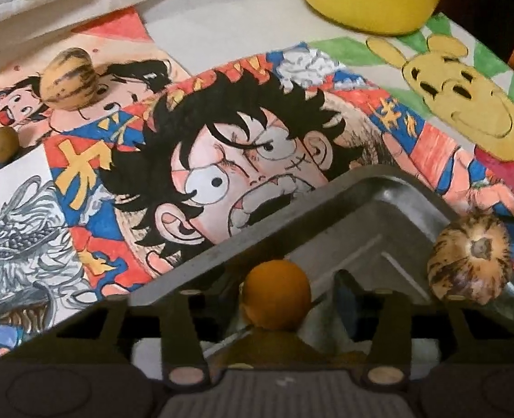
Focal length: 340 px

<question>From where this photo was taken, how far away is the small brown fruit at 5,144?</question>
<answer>I'd say 21.2 cm.</answer>
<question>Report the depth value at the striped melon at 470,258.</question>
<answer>Somewhere near 14.2 cm.</answer>
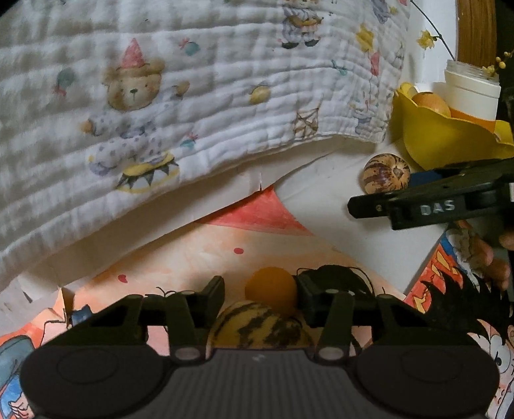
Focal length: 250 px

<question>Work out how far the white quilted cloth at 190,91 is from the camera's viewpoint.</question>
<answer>11.8 cm.</answer>
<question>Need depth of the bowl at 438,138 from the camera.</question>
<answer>Roughly 21.6 cm from the viewpoint.</answer>
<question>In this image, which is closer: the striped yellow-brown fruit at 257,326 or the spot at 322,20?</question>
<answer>The striped yellow-brown fruit at 257,326 is nearer.</answer>
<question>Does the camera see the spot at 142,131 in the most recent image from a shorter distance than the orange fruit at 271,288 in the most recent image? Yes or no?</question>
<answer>Yes</answer>
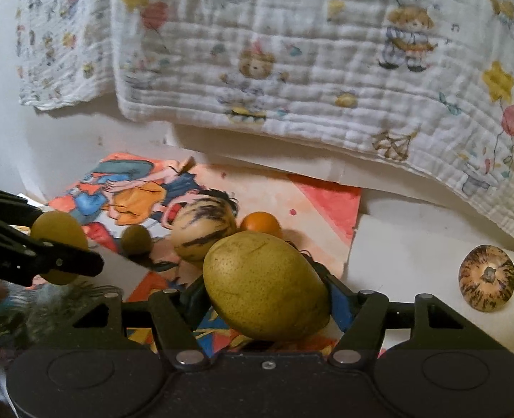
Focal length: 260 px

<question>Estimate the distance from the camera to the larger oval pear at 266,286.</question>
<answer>Somewhere near 10.5 cm.</answer>
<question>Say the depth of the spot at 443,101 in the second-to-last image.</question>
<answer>Its depth is about 21.9 cm.</answer>
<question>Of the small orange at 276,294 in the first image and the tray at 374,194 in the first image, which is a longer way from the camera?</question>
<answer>It would be the tray.</answer>
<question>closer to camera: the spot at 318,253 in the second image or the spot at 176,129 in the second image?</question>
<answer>Going with the spot at 176,129 in the second image.</answer>
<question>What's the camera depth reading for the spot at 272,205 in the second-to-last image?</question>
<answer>I'd estimate 22.1 cm.</answer>
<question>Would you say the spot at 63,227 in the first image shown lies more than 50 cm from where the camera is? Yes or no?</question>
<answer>No</answer>
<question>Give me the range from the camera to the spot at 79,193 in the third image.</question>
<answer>About 29.5 cm from the camera.</answer>
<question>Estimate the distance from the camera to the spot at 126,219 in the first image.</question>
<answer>20.0 cm, roughly.</answer>
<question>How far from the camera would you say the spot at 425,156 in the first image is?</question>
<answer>Maybe 22.6 cm.</answer>
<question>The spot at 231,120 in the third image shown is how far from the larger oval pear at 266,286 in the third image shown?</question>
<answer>I'd say 16.2 cm.</answer>
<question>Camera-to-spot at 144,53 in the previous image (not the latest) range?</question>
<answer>Close to 9.1 cm.</answer>
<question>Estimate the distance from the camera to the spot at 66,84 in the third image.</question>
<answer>34.3 cm or so.</answer>
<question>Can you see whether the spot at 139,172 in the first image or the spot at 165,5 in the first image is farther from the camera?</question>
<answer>The spot at 165,5 in the first image, it's more distant.</answer>
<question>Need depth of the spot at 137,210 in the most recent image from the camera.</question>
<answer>About 27.3 cm from the camera.</answer>
